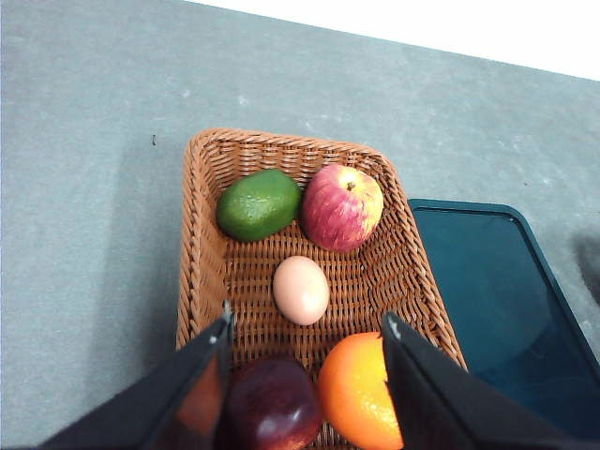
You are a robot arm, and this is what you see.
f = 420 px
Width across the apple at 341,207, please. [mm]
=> roughly 69 millimetres
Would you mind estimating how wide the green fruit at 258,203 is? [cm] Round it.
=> roughly 5 centimetres
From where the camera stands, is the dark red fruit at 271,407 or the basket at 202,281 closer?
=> the dark red fruit
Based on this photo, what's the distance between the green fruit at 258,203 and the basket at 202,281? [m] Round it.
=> roughly 0.08 metres
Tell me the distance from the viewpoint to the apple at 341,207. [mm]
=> roughly 351 millimetres
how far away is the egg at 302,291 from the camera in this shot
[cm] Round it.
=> roughly 33 centimetres
